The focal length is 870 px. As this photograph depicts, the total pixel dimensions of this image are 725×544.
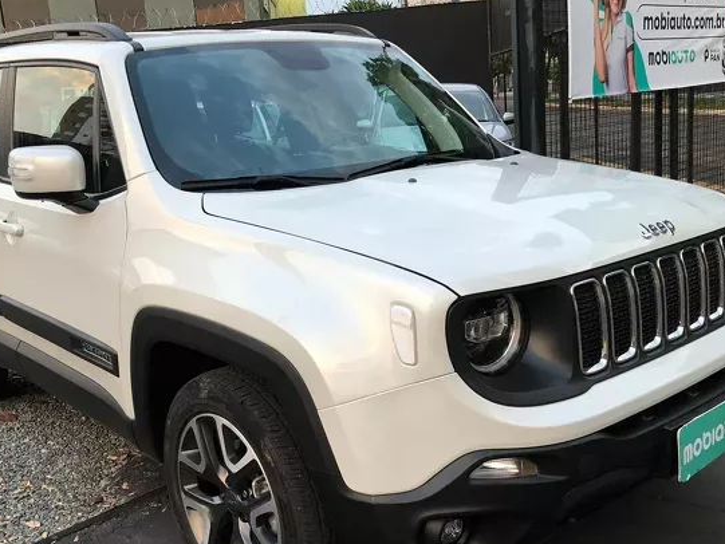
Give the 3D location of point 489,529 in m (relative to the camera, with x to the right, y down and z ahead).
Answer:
(0.34, 0.69, 2.30)

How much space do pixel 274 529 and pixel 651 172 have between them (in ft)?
17.0

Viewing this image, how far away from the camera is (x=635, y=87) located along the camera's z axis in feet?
20.0

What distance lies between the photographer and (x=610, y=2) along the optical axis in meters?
5.81

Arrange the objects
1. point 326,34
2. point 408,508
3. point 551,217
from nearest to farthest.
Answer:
1. point 408,508
2. point 551,217
3. point 326,34

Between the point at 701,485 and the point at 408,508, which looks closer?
the point at 408,508

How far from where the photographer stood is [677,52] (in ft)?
21.1

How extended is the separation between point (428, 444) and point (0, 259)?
8.09 feet

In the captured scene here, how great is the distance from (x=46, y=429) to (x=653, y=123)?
16.2 feet

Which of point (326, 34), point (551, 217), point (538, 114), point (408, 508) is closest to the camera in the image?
point (408, 508)

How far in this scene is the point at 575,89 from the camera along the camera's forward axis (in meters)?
5.60

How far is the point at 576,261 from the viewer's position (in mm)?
2402

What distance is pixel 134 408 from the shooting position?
9.99 feet

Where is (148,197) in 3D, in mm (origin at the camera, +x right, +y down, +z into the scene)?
(-717, -248, 2914)

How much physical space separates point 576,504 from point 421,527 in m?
0.43

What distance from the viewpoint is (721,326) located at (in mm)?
2940

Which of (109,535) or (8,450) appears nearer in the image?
(109,535)

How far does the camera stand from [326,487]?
234 centimetres

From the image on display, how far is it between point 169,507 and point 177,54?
185cm

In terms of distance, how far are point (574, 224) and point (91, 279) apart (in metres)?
1.71

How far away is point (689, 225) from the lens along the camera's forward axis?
2826 millimetres

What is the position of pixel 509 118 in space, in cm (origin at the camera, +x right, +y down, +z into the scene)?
(100, -104, 603)

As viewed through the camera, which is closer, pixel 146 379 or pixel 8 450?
pixel 146 379
